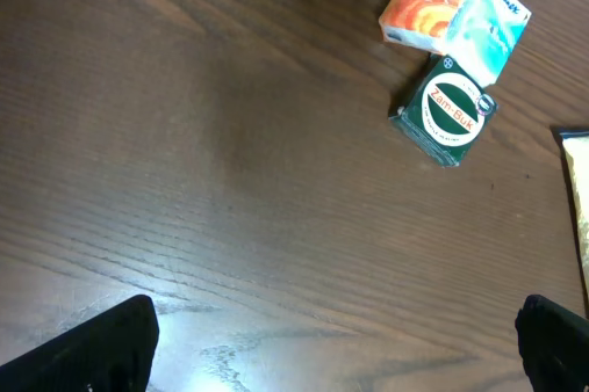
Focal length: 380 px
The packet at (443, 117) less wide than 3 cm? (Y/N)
N

